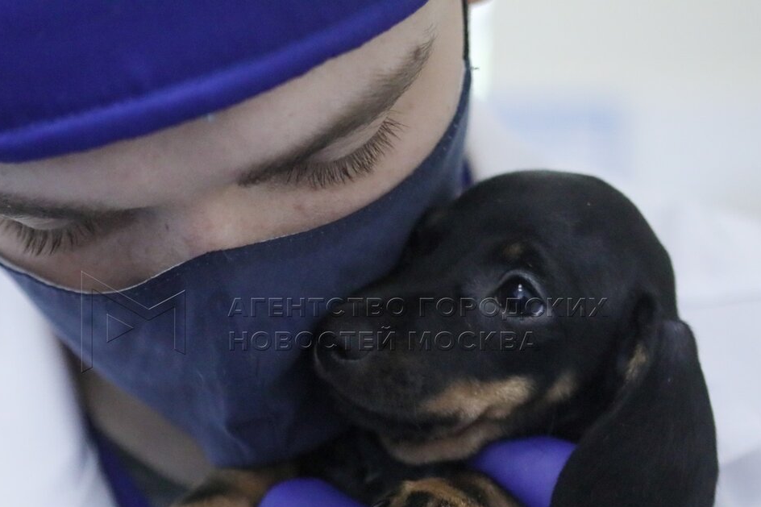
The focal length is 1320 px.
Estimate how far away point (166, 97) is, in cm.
26.7
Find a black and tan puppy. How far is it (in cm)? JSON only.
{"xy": [485, 377], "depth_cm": 32.3}
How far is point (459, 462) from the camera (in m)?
0.338
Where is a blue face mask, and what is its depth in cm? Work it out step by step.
Pixel: (244, 322)
Endpoints: (121, 388), (461, 187)
Span in the image = √((461 - 121)² + (388 - 187)²) = 395 px
Physical span ≈ 9.6 cm
Depth = focal length × physical span / span in the image = 1320 × 9.6 / 395 = 32.1 cm
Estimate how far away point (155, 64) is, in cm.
26.6
